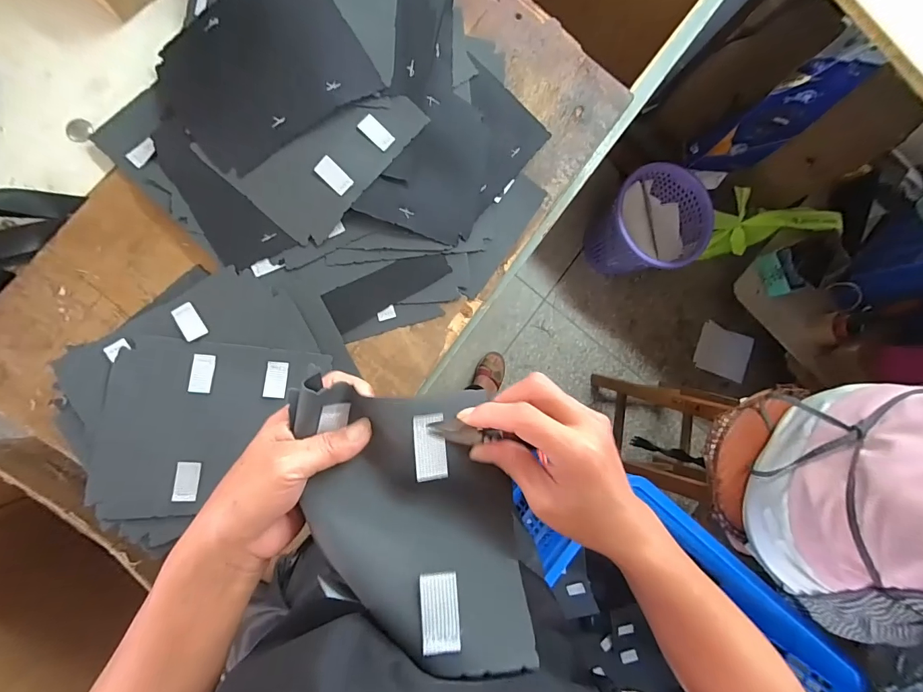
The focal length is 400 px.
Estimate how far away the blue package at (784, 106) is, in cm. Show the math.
Endpoints: (702, 171), (859, 57)
True size ≈ 48.9 cm
Size in the image = √((859 − 702)² + (171 − 57)²) = 194 px
Distance = focal length × true size ÷ size in the image = 400 × 48.9 ÷ 194 = 100.8 cm
